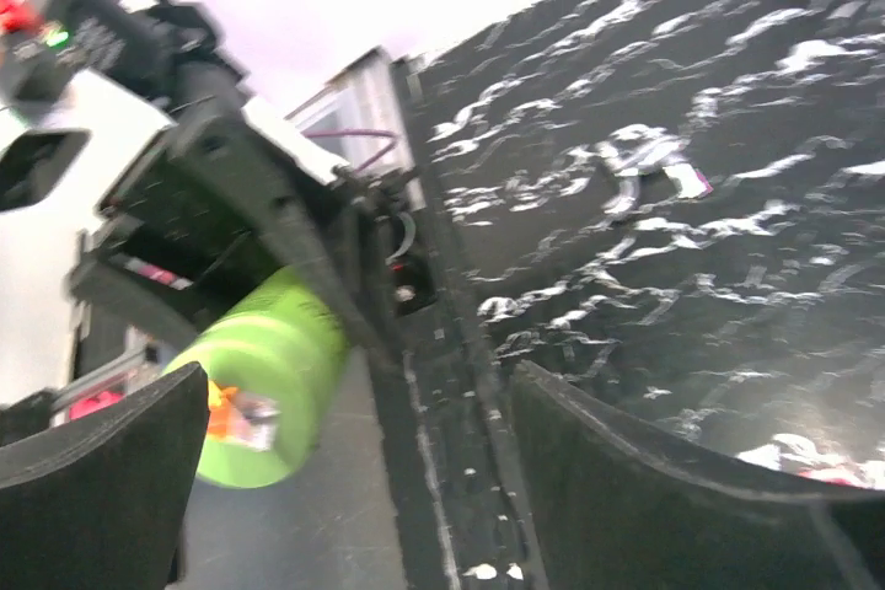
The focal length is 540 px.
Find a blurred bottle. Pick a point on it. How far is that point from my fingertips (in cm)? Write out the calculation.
Where the fingertips would meet: at (357, 368), depth ≈ 14.9 cm
Blurred bottle: at (267, 370), depth ≈ 16.3 cm
Ahead = object depth - fingertip depth = 16.3 - 14.9 = 1.4 cm
Right of the fingertips ≈ -2.8 cm
Down from the fingertips ≈ 0.2 cm
Straight-line distance = sqrt(ahead^2 + right^2 + down^2) = sqrt(1.4^2 + (-2.8)^2 + 0.2^2) = 3.1 cm
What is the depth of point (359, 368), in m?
0.646
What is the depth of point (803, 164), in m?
0.453
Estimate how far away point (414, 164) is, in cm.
69.4
